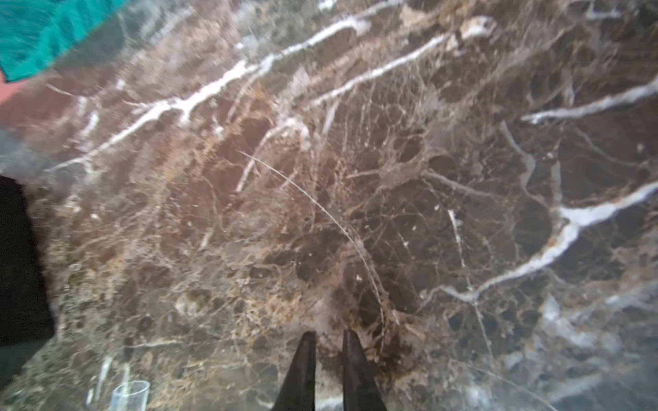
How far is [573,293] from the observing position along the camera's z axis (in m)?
0.094

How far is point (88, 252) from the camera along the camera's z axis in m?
0.166

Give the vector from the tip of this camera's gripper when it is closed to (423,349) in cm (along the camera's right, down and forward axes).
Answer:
(4.3, 0.7, 0.8)

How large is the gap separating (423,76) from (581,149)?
3.12 inches

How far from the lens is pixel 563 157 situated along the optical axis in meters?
0.104

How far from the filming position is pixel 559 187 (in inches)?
4.03

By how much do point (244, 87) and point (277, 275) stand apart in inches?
4.81

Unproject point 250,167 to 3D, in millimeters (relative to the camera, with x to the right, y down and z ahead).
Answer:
(-48, -26, 145)

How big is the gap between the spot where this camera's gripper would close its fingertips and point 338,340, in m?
0.020

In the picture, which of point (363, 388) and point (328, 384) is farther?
point (328, 384)

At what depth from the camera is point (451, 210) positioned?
111 millimetres

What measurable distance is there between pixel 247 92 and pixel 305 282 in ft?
0.407

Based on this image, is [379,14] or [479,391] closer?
[479,391]

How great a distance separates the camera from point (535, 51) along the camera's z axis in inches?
4.58

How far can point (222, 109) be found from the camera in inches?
6.32

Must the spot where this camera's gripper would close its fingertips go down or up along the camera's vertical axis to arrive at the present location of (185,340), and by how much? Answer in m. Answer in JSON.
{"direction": "down", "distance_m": 0.019}

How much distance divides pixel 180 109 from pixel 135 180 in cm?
5.9

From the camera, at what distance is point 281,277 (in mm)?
126

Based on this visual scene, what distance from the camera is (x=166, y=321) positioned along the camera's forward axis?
0.454ft

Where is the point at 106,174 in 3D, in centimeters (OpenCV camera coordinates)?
(-16.9, -2.7, 17.7)

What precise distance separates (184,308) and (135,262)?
0.050 metres

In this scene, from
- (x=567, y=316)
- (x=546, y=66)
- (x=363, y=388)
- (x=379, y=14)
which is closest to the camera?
(x=363, y=388)

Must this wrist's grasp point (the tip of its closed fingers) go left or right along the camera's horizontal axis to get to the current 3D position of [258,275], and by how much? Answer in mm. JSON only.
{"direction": "left", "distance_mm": 38}

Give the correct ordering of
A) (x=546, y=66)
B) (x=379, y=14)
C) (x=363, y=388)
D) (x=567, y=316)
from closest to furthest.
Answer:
(x=363, y=388)
(x=567, y=316)
(x=546, y=66)
(x=379, y=14)

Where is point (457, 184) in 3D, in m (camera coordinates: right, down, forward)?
(0.065, -0.012, 0.113)

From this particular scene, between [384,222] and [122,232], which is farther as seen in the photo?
[122,232]
